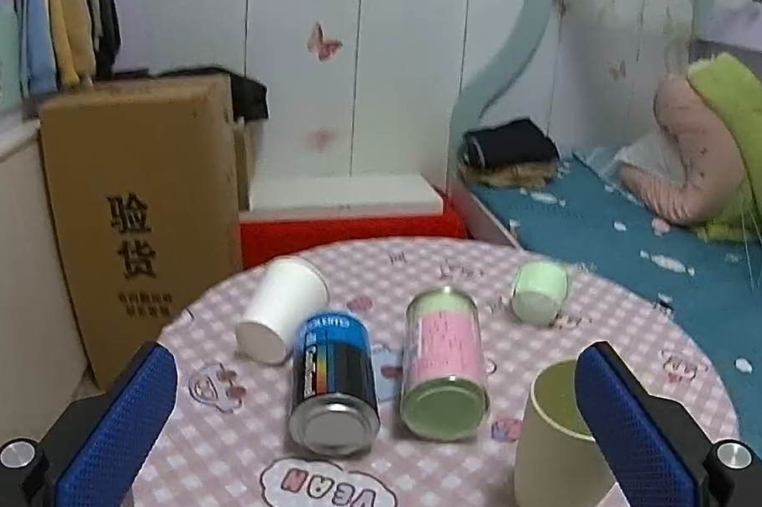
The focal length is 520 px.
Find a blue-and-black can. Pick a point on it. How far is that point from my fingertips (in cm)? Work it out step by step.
Where the fingertips would meet: pixel (375, 335), depth ≈ 13.1 cm
Blue-and-black can: pixel (333, 380), depth ≈ 34.8 cm
Ahead = object depth - fingertip depth = 34.8 - 13.1 = 21.7 cm
Right of the fingertips ≈ -2.9 cm
Down from the fingertips ≈ 9.2 cm
Distance = sqrt(ahead^2 + right^2 + down^2) = sqrt(21.7^2 + (-2.9)^2 + 9.2^2) = 23.7 cm
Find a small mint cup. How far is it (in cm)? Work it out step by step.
Location: (539, 292)
Opposite edges: (529, 324), (548, 260)
Size in pixels = sqrt((548 - 529)^2 + (324 - 260)^2) = 67 px
True size ≈ 7.0 cm
Depth = focal length * true size / size in pixels = 520 * 7.0 / 67 = 54.3 cm
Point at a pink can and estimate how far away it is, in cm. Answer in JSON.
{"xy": [444, 368], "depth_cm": 36.2}
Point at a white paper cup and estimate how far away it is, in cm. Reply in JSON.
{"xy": [283, 309], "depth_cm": 45.5}
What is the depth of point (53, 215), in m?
1.094
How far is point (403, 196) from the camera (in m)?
1.755
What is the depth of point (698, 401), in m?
0.391
